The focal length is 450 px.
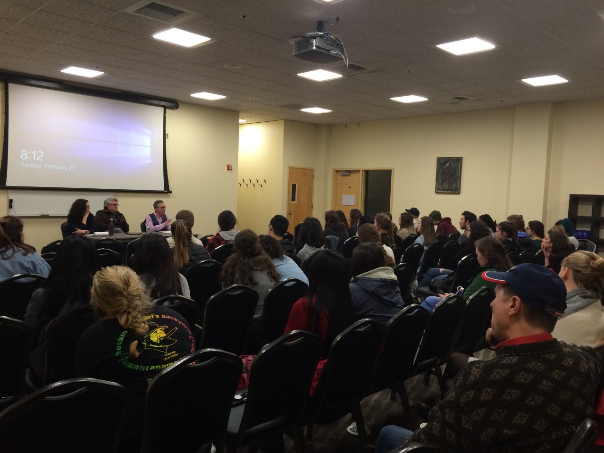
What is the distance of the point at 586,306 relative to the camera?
7.24 ft

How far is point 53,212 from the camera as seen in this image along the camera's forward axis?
791 centimetres

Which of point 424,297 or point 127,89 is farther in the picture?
point 127,89

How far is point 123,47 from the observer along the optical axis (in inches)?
226

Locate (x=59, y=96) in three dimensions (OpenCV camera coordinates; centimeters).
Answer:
(-417, -223, 780)

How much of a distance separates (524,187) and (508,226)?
398 cm

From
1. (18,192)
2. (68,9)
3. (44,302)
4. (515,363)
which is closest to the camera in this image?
(515,363)

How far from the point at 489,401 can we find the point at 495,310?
0.34m

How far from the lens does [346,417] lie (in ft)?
9.39

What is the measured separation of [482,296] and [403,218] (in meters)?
4.17

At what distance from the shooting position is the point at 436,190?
10.2 metres

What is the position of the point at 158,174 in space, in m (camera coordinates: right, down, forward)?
(-2.92, -1.06, 9.24)

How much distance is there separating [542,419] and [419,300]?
147 inches

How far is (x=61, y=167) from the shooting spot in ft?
26.1

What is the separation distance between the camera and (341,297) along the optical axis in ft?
8.04

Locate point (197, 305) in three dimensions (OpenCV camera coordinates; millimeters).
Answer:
(-599, 448, 2586)

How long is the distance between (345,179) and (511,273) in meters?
10.7

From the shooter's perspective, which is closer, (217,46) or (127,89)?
(217,46)

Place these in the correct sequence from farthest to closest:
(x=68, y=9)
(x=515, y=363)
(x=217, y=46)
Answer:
(x=217, y=46), (x=68, y=9), (x=515, y=363)

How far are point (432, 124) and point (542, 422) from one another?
9790mm

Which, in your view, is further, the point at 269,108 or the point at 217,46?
the point at 269,108

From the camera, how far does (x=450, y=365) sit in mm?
2463

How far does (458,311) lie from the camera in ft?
9.33
